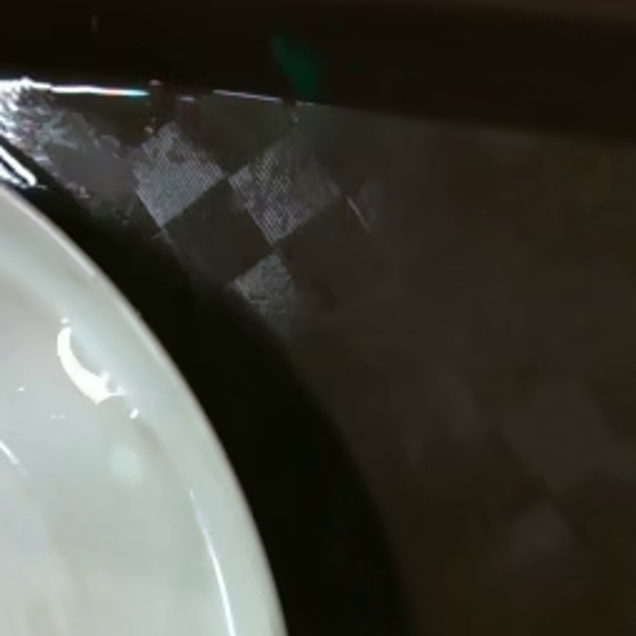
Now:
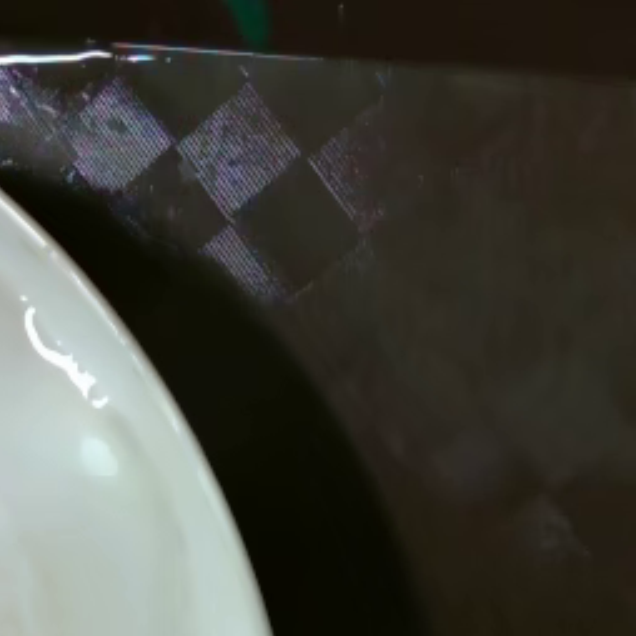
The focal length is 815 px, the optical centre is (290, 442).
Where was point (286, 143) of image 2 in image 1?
[329, 183]
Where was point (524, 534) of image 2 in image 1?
[525, 538]
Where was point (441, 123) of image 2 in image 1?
[468, 172]
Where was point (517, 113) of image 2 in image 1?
[534, 167]
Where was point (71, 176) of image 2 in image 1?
[131, 201]
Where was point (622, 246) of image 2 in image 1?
[622, 288]
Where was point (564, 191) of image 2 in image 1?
[573, 237]
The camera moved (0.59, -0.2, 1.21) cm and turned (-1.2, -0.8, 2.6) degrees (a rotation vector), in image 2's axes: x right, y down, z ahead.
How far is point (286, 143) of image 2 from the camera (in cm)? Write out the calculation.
Match in image 1: (329, 183)
Lens distortion: small
Corrected for the turn = (329, 183) rotated by (1.2, 0.8, -2.6) degrees = (328, 162)
Shift in x = 328 - 286 = 42 px
Pixels from centre = 328 - 290 = 38 px
Depth = (focal length * move right - pixels from centre * move ahead) / shift = (815 * 0.59 - 38 * 1.21) / 42 = (480.85 - 45.98) / 42 = 434.87 / 42 = 10.4 cm
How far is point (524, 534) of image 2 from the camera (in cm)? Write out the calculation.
Match in image 1: (525, 538)
Lens distortion: small
Corrected for the turn = (525, 538) rotated by (1.2, 0.8, -2.6) degrees = (541, 510)
Shift in y = 510 - 534 = -24 px
Pixels from centre = 510 - 442 = 68 px
Depth = (focal length * move down - pixels from centre * move ahead) / shift = (815 * (-0.2) - 68 * 1.21) / (-24) = (-163 - 82.28) / (-24) = -245.28 / (-24) = 10.2 cm
